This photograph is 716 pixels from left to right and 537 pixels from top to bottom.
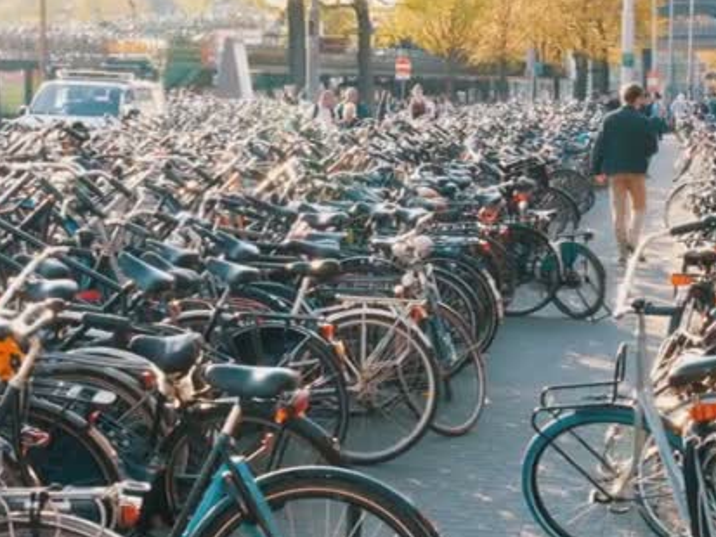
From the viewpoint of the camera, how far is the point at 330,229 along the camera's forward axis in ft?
32.4

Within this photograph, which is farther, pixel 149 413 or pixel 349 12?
pixel 349 12

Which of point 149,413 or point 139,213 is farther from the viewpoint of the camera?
point 139,213

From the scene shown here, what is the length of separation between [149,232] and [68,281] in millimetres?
2374

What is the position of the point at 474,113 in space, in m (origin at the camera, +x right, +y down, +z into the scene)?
(1.88, -2.51, 27.86)

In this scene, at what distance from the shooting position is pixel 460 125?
2226cm

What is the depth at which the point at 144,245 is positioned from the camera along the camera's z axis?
8404 millimetres

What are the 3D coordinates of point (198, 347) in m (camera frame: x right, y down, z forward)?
(-0.49, 0.24, 5.34)

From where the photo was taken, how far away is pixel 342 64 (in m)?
71.9

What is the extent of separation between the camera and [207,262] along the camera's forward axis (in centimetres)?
706

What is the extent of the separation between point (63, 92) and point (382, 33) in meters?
33.9

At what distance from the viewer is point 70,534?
407 centimetres

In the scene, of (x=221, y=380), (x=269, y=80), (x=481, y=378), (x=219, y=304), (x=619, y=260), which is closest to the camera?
(x=221, y=380)

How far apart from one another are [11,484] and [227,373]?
764 mm

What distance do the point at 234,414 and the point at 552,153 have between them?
623 inches

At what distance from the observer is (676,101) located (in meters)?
54.3

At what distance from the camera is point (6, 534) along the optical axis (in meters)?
3.99

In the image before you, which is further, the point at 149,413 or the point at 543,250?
the point at 543,250

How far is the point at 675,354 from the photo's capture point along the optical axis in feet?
21.7

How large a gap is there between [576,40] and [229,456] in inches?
2036

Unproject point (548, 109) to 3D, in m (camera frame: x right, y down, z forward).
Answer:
(3.55, -2.96, 32.07)

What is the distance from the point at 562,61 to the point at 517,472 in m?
54.0

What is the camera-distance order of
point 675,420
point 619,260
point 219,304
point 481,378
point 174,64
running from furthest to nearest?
point 174,64 → point 619,260 → point 481,378 → point 219,304 → point 675,420
